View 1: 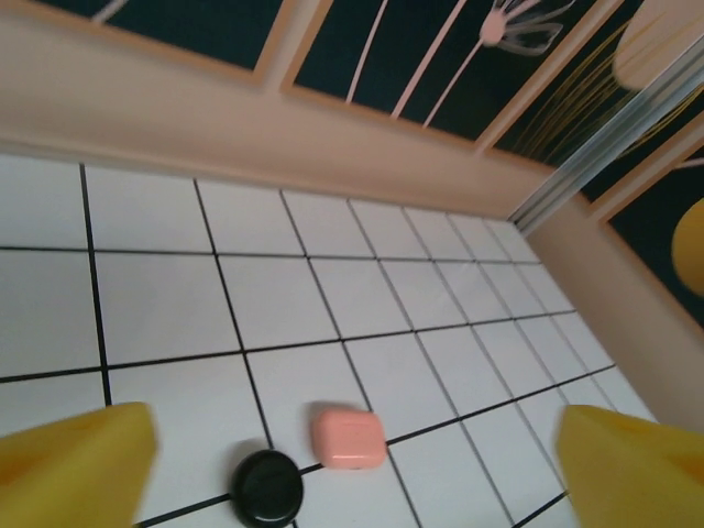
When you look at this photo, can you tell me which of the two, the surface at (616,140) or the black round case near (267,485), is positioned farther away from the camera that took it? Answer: the surface at (616,140)
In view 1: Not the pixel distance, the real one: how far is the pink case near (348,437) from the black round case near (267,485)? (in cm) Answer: 7.3 cm
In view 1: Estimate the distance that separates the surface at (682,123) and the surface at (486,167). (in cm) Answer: 30.9 cm
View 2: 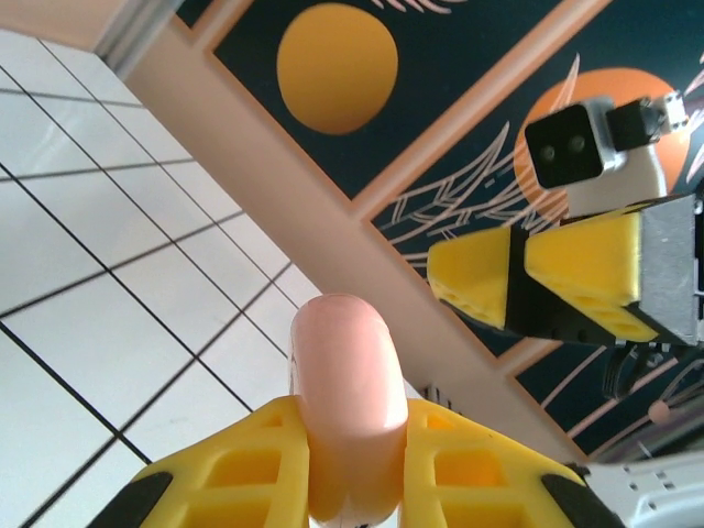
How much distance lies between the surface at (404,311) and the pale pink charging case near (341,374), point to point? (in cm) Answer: 64.7 cm
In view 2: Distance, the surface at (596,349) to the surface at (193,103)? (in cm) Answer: 74.1 cm
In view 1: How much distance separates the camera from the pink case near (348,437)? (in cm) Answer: 32.6 cm
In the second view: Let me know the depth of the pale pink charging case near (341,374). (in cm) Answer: 7.7 cm
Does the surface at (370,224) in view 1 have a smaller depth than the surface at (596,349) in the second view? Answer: yes
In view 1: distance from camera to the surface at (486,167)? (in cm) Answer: 69.8 cm
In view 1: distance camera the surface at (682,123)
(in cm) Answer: 67.5 cm
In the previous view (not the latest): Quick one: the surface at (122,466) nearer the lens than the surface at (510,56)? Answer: yes
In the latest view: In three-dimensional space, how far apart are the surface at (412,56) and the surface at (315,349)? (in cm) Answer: 62.1 cm
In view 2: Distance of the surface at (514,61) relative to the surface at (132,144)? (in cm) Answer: 51.0 cm
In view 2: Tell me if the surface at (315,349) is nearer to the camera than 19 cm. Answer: yes
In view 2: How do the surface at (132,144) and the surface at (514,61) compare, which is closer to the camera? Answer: the surface at (132,144)
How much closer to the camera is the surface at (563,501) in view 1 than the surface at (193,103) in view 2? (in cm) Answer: 24.4 cm
